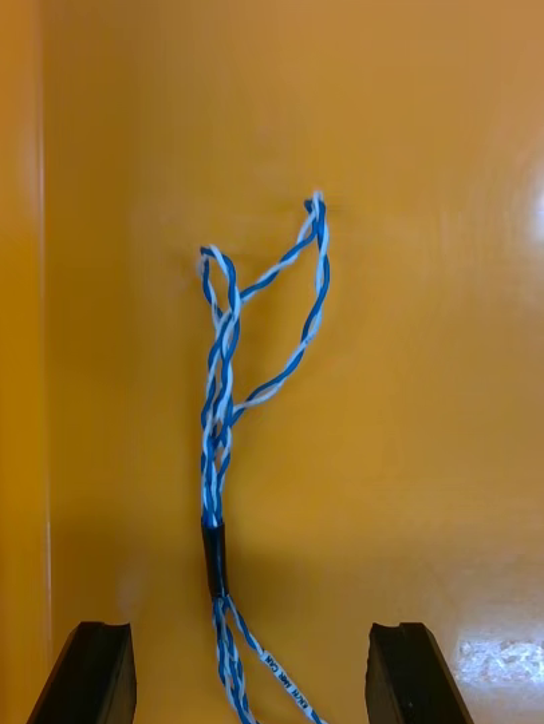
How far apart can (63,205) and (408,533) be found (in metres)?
0.112

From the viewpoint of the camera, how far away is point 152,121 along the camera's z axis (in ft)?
0.368

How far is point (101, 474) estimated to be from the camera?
12.7 cm

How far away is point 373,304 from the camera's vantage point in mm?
120

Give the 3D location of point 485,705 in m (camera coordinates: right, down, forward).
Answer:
(0.058, 0.094, 0.141)

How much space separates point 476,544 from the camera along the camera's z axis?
0.432 ft

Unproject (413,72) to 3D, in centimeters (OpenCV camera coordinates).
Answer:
(2.9, -5.9, 11.1)

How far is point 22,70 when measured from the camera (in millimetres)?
106

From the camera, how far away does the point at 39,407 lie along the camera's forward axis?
0.401 feet

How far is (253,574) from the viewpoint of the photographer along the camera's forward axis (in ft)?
0.436

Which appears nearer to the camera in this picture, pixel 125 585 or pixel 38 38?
pixel 38 38

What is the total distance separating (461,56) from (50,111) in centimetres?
8.6

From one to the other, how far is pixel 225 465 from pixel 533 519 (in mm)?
77

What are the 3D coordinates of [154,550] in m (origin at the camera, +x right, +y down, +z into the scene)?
(-0.030, 0.048, 0.131)

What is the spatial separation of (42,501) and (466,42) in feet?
0.456

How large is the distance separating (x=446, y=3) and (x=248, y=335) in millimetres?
78

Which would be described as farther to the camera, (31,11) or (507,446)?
(507,446)

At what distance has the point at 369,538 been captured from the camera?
13.1 centimetres

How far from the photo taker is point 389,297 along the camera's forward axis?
0.120 meters

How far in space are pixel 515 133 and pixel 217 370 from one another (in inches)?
3.19
